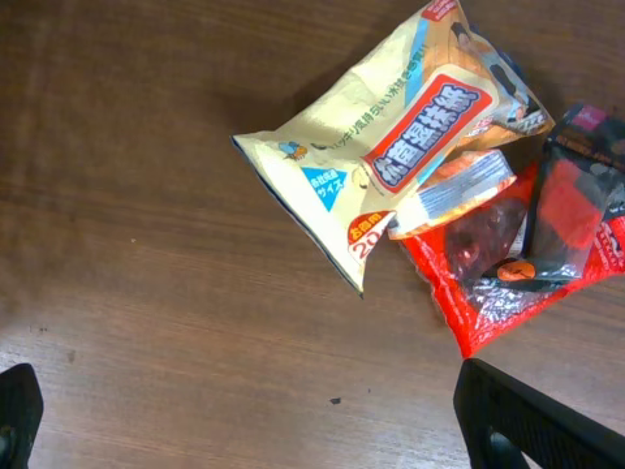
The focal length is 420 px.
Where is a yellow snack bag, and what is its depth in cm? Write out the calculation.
Location: (434, 99)
Opposite edges: (294, 217), (496, 52)
Size in pixels = √((496 − 294)² + (217 − 52)²) = 261 px
True size ≈ 18.0 cm
Depth = focal length × true size ÷ size in pixels = 420 × 18.0 ÷ 261 = 29.0 cm
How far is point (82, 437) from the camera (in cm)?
34.5
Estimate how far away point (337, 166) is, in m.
0.27
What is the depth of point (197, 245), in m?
0.33
